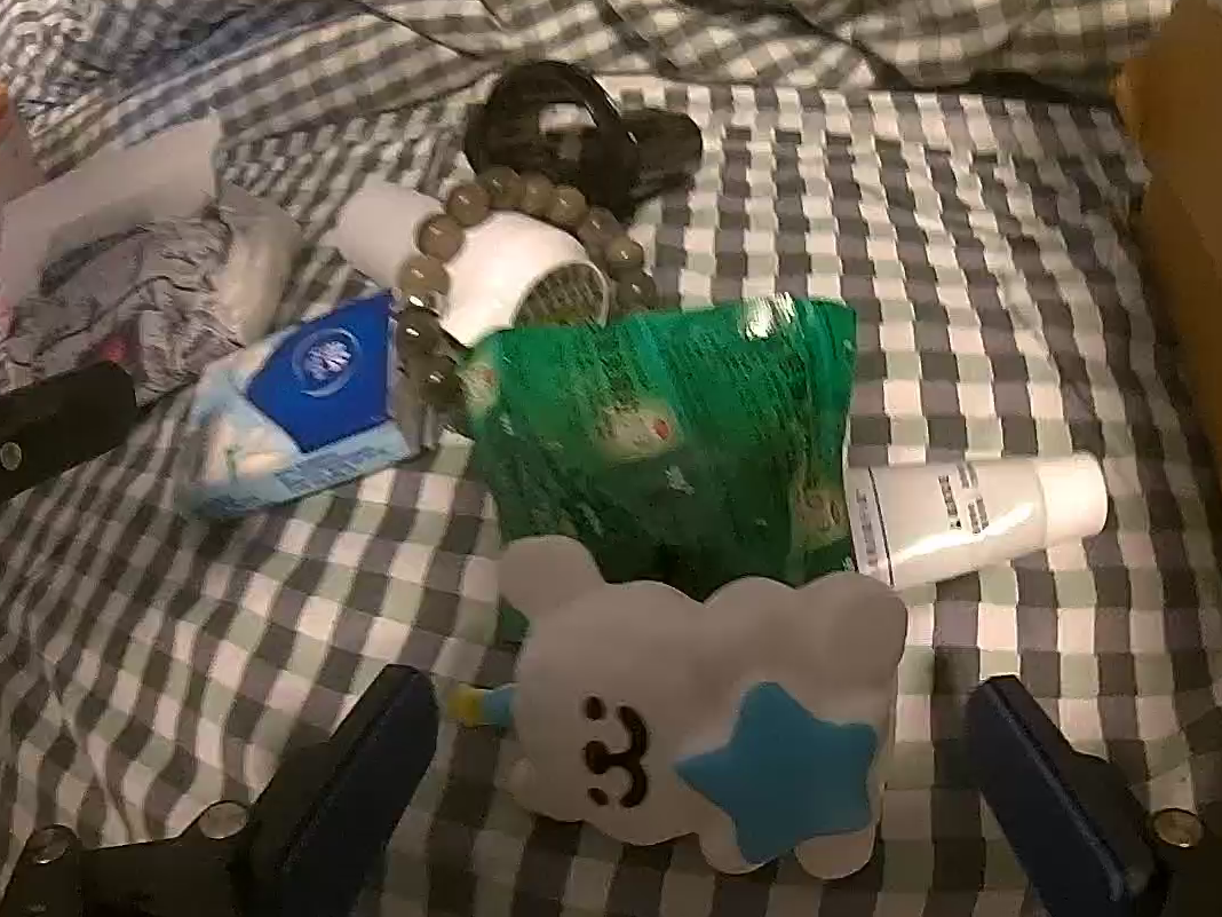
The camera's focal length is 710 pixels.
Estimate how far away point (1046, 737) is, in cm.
8.5
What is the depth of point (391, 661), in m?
0.139
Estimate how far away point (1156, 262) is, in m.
0.173
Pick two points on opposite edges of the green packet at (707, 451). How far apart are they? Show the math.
Real size ≈ 7.5 cm
Endpoints: (484, 478), (843, 435)
Size in pixels = sqrt((843 - 484)^2 + (478 - 435)^2) = 362 px
